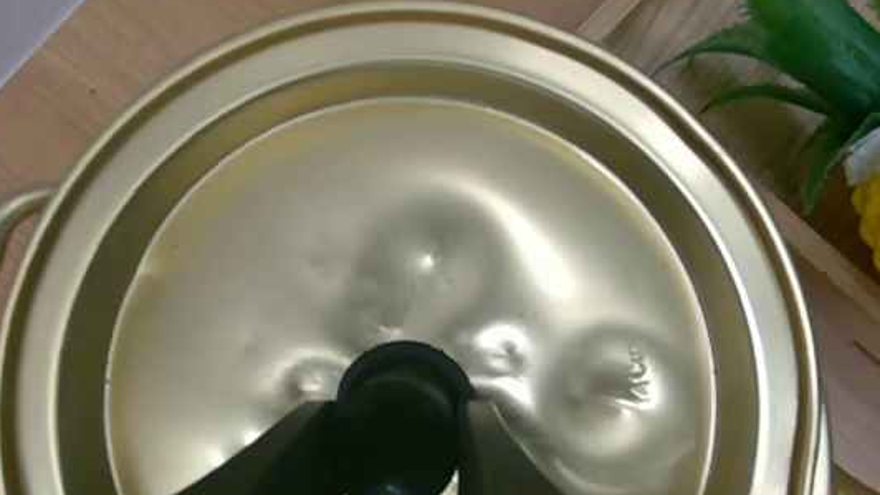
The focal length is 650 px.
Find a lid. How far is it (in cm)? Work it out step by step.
Pixel: (447, 176)
Endpoints: (27, 261), (807, 331)
Span in the image = √((807 - 27)² + (331 - 261)²) = 783 px
Actual span ≈ 16.2 cm
Depth = focal length × actual span / span in the image = 650 × 16.2 / 783 = 13.4 cm
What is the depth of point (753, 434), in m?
0.134
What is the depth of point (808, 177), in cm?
17.5
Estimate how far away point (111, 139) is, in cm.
13.4
